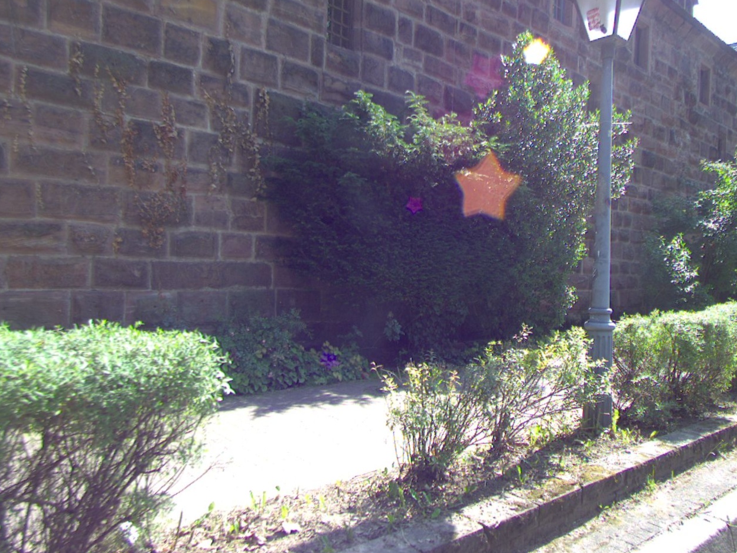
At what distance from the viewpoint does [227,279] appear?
7.82 m

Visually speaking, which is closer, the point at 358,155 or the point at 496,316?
the point at 358,155

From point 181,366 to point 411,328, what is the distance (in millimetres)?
3386

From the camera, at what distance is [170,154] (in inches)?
287

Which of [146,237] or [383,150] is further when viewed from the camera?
[383,150]

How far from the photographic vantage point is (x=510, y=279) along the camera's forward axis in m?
9.03

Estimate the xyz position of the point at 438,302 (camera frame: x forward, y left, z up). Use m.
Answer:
(8.26, -0.99, -0.35)

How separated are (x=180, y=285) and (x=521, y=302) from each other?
5.33 metres

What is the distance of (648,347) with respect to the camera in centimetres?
526

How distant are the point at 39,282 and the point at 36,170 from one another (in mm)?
1166

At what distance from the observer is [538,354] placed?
969 cm

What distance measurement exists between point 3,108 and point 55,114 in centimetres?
50

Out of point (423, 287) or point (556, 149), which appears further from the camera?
point (556, 149)

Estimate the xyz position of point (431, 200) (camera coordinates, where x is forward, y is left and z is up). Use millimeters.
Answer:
(8442, -914, 1049)

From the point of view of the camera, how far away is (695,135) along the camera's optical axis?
18114 mm

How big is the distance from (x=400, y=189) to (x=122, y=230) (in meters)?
3.61

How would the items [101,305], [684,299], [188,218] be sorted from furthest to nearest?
[684,299], [188,218], [101,305]

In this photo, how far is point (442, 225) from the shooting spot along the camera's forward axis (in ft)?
27.5

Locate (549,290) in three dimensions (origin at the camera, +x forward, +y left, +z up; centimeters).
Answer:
(974, -301, -23)

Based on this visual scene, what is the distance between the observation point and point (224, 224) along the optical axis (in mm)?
7791

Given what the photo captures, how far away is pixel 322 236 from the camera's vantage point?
7.88 metres

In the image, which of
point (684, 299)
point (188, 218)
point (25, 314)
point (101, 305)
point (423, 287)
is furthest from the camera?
point (684, 299)

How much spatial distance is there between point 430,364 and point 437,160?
274cm
